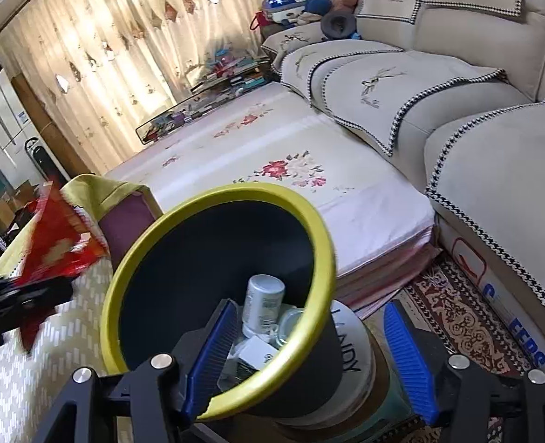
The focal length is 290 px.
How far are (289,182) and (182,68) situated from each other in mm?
2098

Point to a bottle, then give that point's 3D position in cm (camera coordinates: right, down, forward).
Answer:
(263, 302), at (-1.2, 9.9, 34.3)

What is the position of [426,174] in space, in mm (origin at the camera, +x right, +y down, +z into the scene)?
(411, -132, 687)

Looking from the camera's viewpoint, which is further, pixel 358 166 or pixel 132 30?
pixel 132 30

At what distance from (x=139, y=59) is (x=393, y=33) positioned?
87.45 inches

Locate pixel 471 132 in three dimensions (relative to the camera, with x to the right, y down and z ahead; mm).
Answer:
(447, -214, 517)

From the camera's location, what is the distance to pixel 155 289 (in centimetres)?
30.5

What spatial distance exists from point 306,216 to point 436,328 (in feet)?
2.322

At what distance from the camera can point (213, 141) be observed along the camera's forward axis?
5.640ft

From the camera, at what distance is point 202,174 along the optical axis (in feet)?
4.733

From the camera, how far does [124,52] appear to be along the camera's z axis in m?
2.105

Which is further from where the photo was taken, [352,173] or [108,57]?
[108,57]

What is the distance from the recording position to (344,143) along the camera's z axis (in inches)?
45.61

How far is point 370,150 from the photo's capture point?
106.0cm

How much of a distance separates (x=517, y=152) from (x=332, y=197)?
60.9 cm

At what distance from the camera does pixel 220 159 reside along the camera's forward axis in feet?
4.858

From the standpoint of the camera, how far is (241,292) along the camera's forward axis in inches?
14.60
